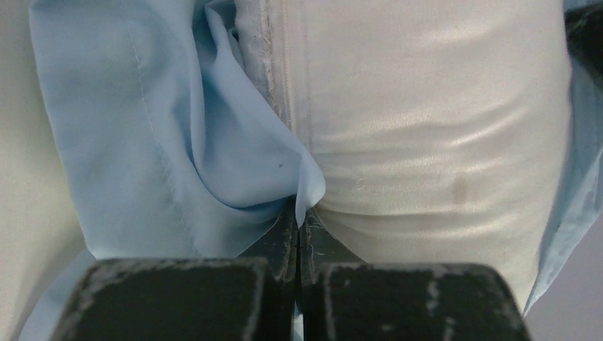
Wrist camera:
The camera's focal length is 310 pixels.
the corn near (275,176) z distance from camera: not in this picture
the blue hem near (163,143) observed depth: 0.133 m
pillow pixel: (427,128)
